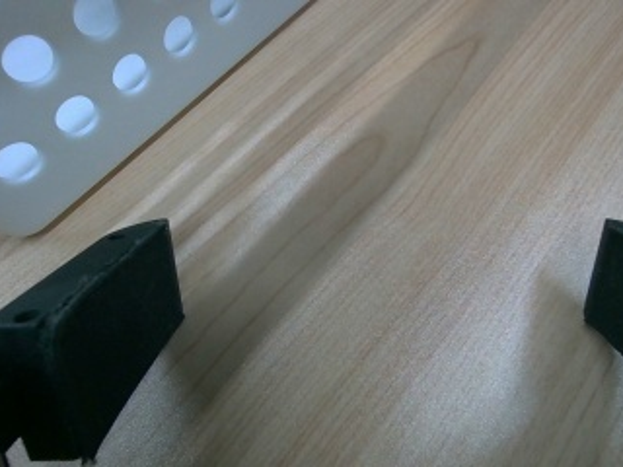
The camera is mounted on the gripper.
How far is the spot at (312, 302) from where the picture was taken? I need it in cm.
I'd say 10.1 centimeters.

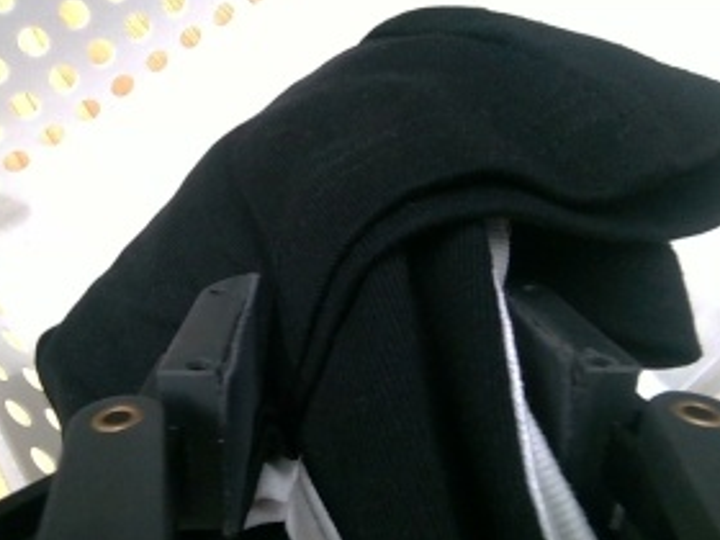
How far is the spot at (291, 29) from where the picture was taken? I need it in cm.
I'd say 21.7 centimeters.

